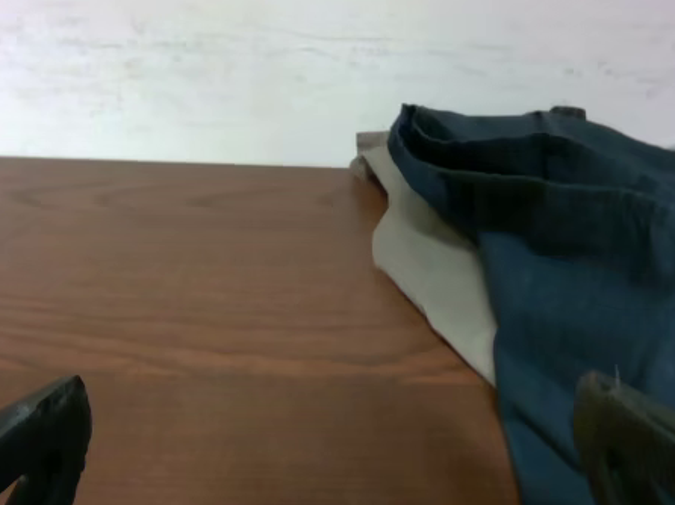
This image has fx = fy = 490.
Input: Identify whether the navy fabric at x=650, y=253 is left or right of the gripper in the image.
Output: Going by the photo, right.
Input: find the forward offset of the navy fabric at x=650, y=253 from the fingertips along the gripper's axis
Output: 5.5 inches.
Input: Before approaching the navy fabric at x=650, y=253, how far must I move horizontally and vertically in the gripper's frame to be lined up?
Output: Go 6.1 inches to the right and 1.4 inches down.
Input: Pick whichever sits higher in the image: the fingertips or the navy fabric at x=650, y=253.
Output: The navy fabric at x=650, y=253 is higher in the image.
